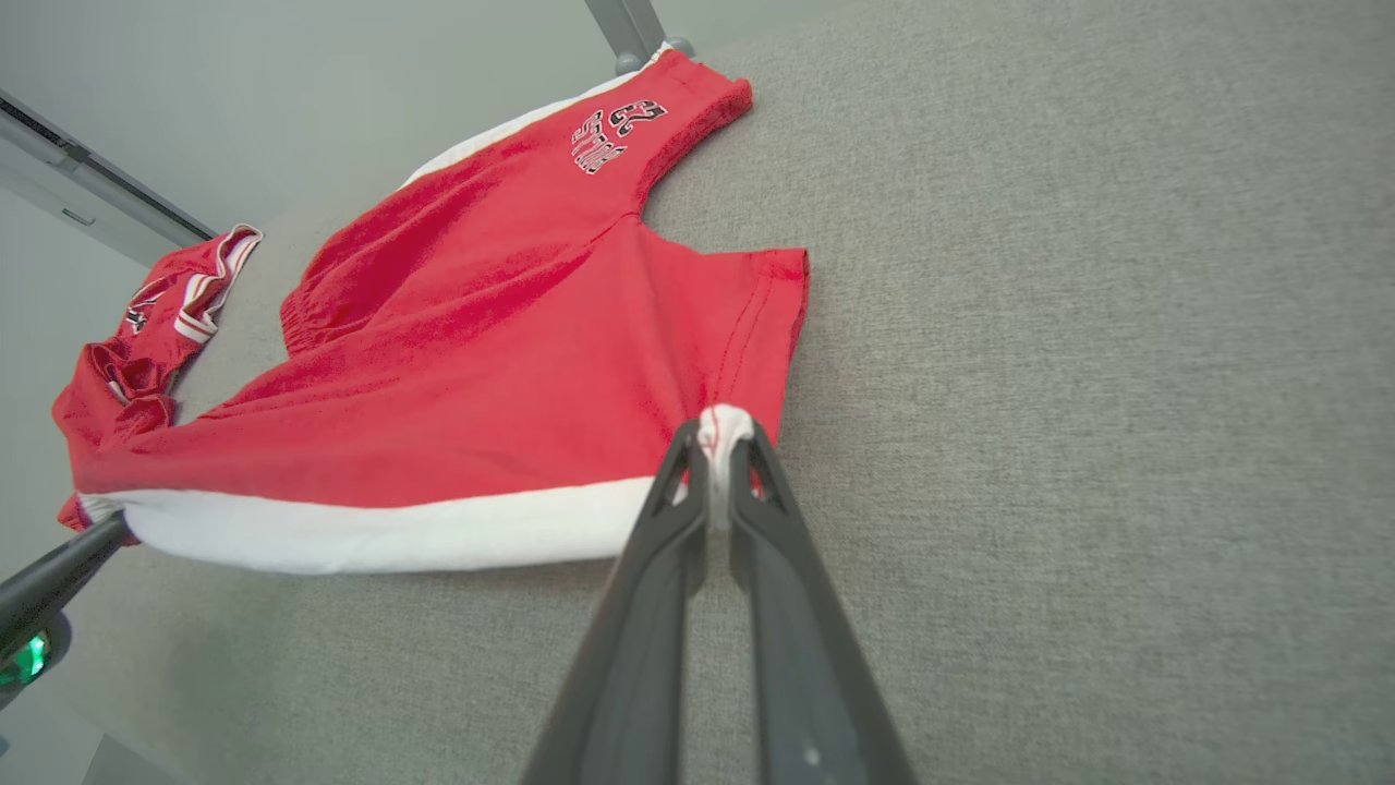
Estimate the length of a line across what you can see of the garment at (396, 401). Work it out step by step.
True size ≈ 28.4 cm
Opposite edges: (126, 516), (750, 252)
Size in pixels = √((750 - 126)² + (516 - 252)²) = 678 px
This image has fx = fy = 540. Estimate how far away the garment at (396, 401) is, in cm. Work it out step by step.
Distance from the camera = focal length · true size / size in pixels = 540 · 28.4 / 678 = 22.6 cm
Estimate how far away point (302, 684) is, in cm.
24.7
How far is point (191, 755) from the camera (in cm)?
27.6
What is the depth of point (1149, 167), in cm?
18.7
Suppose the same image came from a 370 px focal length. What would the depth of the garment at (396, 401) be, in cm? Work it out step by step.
Distance from the camera = focal length · true size / size in pixels = 370 · 28.4 / 678 = 15.5 cm
